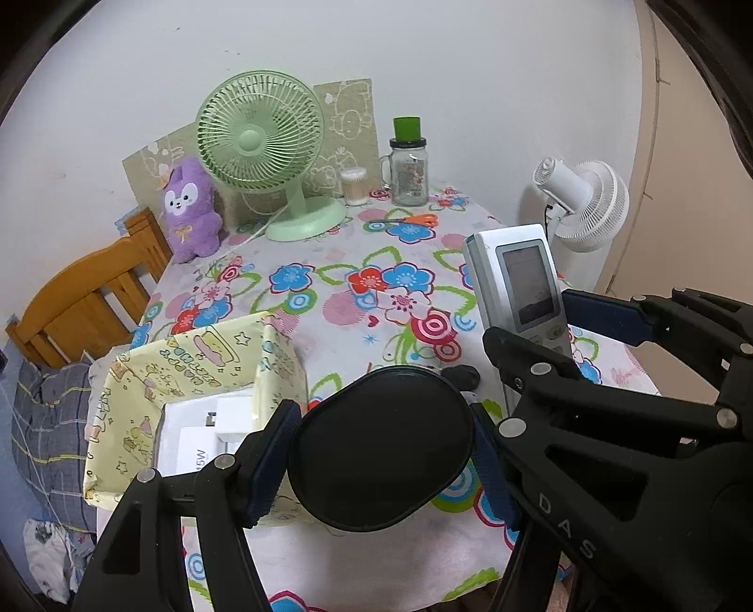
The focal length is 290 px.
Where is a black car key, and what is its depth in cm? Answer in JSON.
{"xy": [464, 374], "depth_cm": 27.4}
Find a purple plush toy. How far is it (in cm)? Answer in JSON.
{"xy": [191, 212], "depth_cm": 45.9}
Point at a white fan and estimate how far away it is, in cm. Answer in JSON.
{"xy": [588, 203], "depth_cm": 56.1}
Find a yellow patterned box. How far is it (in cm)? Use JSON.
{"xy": [188, 377], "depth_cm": 24.2}
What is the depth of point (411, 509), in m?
0.081
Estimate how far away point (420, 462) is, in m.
0.092
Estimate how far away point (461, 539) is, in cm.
17.4
